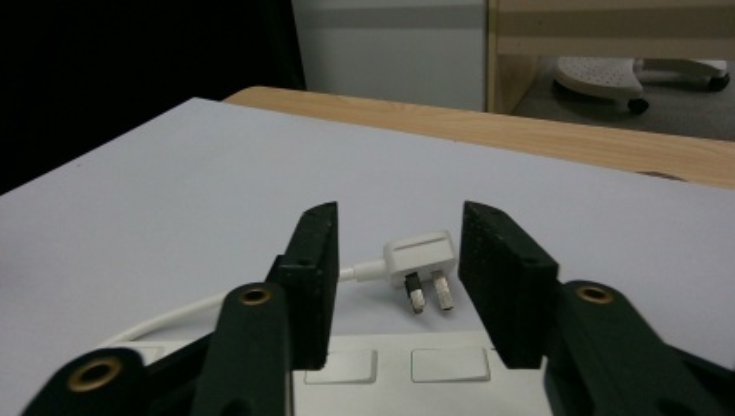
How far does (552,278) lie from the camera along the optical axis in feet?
0.233

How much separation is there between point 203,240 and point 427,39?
1.357 meters

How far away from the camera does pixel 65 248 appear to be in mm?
302

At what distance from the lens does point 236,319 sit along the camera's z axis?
0.063 metres

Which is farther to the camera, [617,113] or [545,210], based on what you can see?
[617,113]

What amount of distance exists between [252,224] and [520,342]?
0.788ft

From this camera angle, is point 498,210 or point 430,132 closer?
point 498,210

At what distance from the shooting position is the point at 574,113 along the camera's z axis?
156.4cm

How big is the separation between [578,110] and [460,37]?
636 mm

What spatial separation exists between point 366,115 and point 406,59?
3.855ft

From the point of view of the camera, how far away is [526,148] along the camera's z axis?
338mm

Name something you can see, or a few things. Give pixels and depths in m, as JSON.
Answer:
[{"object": "strip", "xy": [390, 368], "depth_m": 0.151}, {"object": "plug", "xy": [420, 260], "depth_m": 0.185}]

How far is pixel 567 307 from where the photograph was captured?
0.213ft

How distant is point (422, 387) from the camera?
143 mm

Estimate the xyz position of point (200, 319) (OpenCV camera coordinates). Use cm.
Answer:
(-9.7, 6.6, 22.0)

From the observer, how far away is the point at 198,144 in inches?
16.26

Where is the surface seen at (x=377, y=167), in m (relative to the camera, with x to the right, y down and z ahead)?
(0.009, -0.034, 0.316)

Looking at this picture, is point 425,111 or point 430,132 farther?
point 425,111
